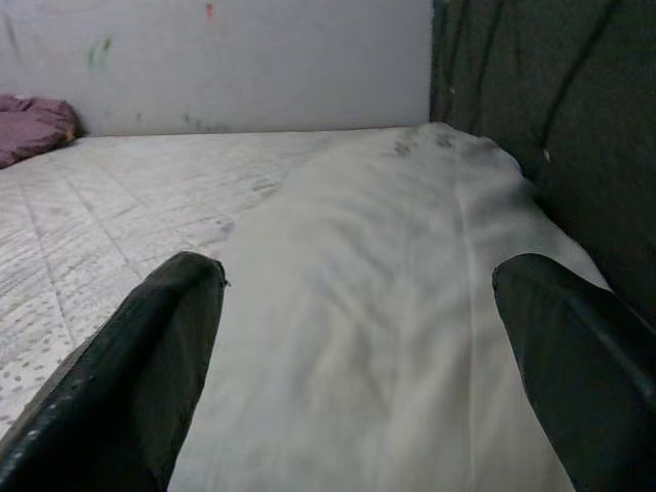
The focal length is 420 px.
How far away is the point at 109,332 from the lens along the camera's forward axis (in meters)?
0.06

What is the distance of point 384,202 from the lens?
31.7cm

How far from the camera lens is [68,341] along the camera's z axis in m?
0.46

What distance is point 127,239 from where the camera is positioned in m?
0.69

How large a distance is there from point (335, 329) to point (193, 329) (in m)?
0.14

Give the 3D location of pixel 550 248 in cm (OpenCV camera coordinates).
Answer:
(14.0, 0.4, 26.5)

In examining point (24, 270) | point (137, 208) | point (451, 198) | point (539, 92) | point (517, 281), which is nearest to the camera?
point (517, 281)

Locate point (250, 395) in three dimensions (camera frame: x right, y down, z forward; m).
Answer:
(-0.038, 0.073, 0.200)

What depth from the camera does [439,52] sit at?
110.9 cm

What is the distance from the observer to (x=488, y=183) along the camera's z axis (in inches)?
13.05

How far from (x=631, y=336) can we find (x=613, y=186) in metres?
0.26

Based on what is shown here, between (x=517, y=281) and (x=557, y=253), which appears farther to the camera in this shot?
(x=557, y=253)

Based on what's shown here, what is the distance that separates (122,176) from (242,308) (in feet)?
3.11

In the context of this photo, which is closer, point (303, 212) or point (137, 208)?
point (303, 212)

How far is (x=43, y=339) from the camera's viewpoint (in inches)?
18.11

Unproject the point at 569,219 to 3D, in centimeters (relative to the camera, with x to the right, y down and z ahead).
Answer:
(19.3, -1.8, 33.8)

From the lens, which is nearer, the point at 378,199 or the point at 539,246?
the point at 539,246

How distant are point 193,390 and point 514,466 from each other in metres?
0.13

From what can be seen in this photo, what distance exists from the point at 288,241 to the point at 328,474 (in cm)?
15.9

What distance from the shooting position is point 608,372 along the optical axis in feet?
0.21

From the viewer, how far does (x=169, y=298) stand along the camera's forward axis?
74 mm

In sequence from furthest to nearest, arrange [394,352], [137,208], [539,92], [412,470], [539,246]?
[137,208] → [539,92] → [539,246] → [394,352] → [412,470]

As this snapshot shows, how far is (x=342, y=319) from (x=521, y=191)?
0.677 ft
